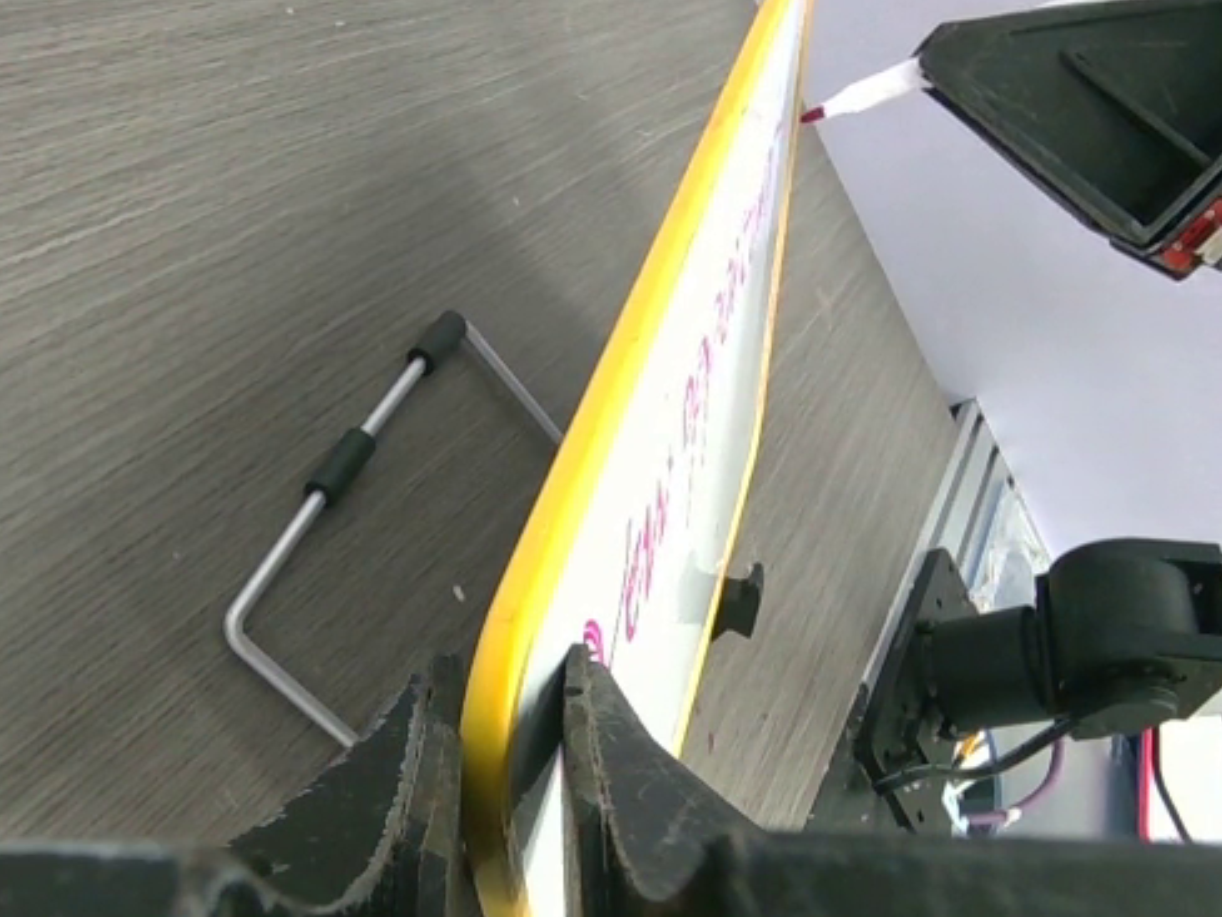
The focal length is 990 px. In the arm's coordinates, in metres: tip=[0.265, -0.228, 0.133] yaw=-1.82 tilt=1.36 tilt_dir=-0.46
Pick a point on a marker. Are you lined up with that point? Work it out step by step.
Marker: at (910, 83)
Where the gripper would land if it went straight down: (157, 783)
Offset right in the image: about 0.117 m
Offset up in the image: about 0.185 m
Image right, in the arm's axes = (cos(yaw), sin(yaw)) = (cos(-1.82), sin(-1.82)) = (-0.247, -0.969)
Image up, in the arm's axes = (-sin(yaw), cos(yaw)) = (0.969, -0.247)
Move = offset right * image right + offset up * image up = 0.117 * (-0.247, -0.969) + 0.185 * (0.969, -0.247) = (0.150, -0.159) m
Target = tip + move = (0.265, -0.228) + (0.150, -0.159) = (0.415, -0.387) m
Length of the move = sqrt(0.150^2 + (-0.159)^2) = 0.219 m
Lined up (within 0.02 m)? 0.219 >= 0.02, so no
